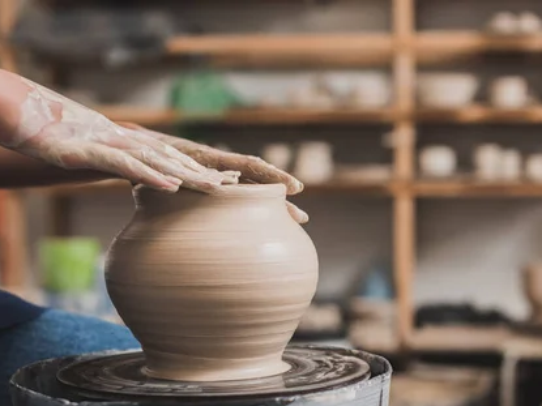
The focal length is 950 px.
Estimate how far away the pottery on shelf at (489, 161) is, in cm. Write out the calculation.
Edges: (488, 143), (488, 179)
Physical size ≈ 16.5 cm
Size in the image = 179 - 143 = 36 px
Distance from the camera = focal length * physical size / size in the image = 950 * 16.5 / 36 = 435.4 cm
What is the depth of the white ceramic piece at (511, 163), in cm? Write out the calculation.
Edges: (511, 147), (510, 180)
Physical size ≈ 14.6 cm
Size in the image = sqrt((511 - 510)^2 + (180 - 147)^2) = 33 px
Distance from the camera = focal length * physical size / size in the image = 950 * 14.6 / 33 = 420.3 cm
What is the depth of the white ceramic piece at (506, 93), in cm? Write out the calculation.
Edges: (489, 91), (528, 91)
Physical size ≈ 17.7 cm
Size in the image = 528 - 489 = 39 px
Distance from the camera = focal length * physical size / size in the image = 950 * 17.7 / 39 = 431.2 cm
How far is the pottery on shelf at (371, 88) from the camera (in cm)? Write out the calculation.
Edges: (351, 90), (391, 90)
Physical size ≈ 17.9 cm
Size in the image = 391 - 351 = 40 px
Distance from the camera = focal length * physical size / size in the image = 950 * 17.9 / 40 = 425.1 cm
